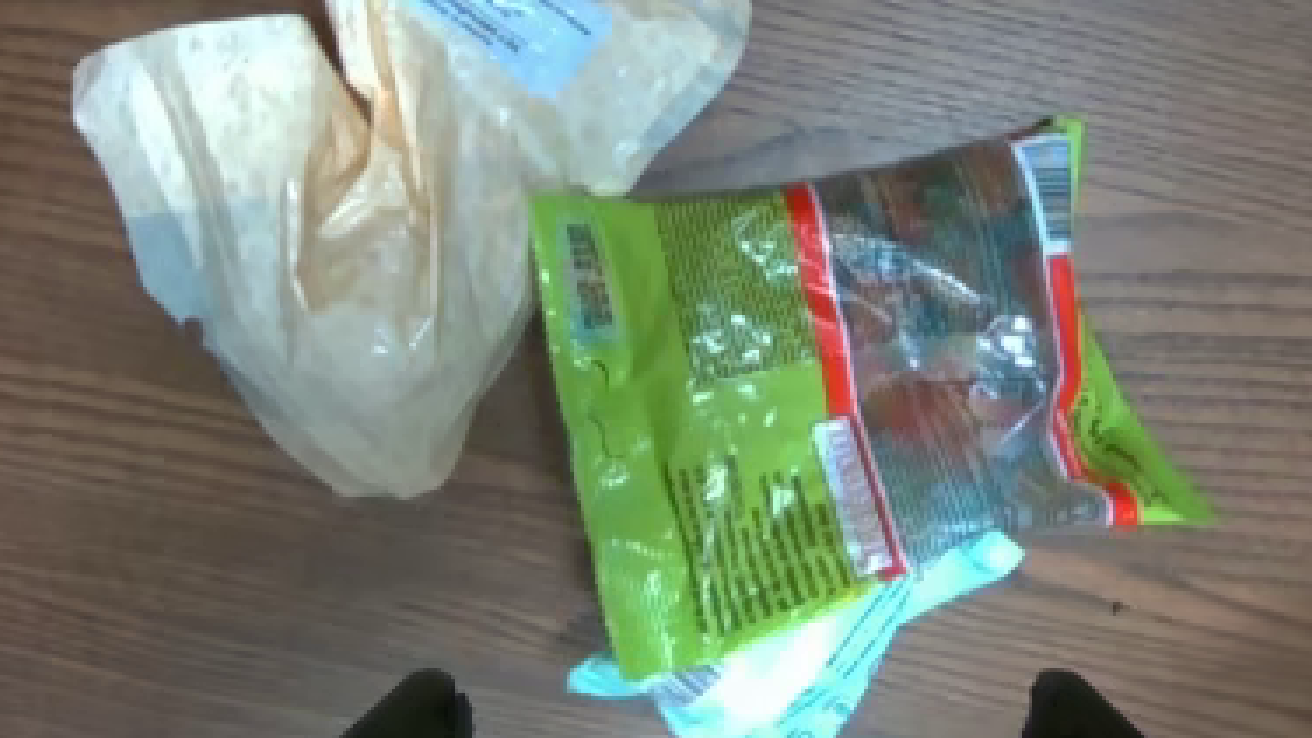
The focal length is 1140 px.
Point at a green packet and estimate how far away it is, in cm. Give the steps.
Position in the image: (844, 403)
Endpoints: (572, 443), (1078, 317)
Span in the image = sqrt((1078 - 572)^2 + (443 - 317)^2) = 521 px
Physical span ≈ 15.7 cm
Depth = focal length * physical span / span in the image = 1140 * 15.7 / 521 = 34.4 cm
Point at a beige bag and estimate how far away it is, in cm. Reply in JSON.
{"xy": [540, 26], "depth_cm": 31.1}
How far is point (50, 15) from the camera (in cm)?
35.3
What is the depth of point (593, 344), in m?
0.334
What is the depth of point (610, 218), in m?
0.345
